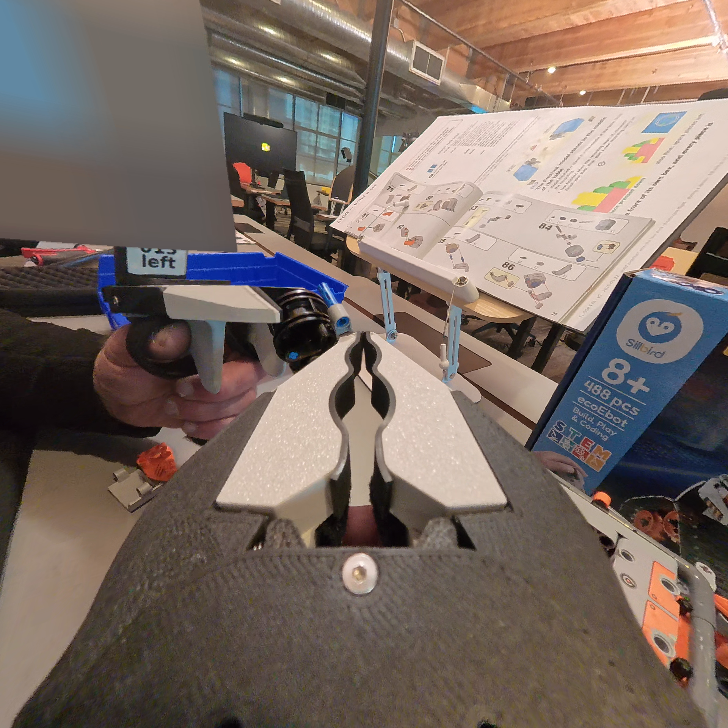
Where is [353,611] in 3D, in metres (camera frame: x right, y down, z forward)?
(-0.002, 0.037, 0.045)

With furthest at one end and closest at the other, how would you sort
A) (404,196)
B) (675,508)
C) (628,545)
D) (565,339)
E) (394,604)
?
(565,339) → (404,196) → (675,508) → (628,545) → (394,604)

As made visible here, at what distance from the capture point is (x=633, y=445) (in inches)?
9.51

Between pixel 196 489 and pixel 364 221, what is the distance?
1.634 ft

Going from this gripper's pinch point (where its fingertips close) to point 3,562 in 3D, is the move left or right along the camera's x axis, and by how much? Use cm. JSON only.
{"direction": "left", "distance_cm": 23.3}

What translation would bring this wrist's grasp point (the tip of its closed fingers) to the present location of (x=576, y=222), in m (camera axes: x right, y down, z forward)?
(0.212, -0.127, 0.153)

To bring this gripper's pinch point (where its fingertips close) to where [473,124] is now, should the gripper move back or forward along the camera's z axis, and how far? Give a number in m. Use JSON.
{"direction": "forward", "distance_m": 0.331}

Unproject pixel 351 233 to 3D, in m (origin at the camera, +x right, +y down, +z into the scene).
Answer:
(-0.021, -0.211, 0.494)

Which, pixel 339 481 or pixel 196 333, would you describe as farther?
pixel 196 333

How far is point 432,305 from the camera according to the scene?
252.0 centimetres

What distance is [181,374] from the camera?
0.177 meters

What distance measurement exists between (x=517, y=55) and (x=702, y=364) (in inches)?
285.24

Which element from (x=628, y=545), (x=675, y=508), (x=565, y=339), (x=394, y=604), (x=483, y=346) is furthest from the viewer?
(x=565, y=339)

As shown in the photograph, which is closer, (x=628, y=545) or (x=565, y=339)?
(x=628, y=545)

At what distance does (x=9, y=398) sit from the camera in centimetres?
23.3

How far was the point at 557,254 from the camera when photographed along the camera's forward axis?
0.981ft

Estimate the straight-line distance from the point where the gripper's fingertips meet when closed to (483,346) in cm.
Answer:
54.0

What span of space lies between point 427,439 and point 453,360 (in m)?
0.377

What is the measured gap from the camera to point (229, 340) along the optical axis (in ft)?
0.699

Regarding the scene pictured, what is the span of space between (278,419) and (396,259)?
345mm

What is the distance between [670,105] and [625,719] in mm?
518

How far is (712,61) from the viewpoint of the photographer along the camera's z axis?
3.989 metres

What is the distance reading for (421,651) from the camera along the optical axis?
4.2cm

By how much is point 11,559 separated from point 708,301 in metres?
0.480

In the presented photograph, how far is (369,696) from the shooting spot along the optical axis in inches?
1.50

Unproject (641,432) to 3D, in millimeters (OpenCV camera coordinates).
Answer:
(214, 52, 236)

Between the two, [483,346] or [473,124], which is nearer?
[473,124]
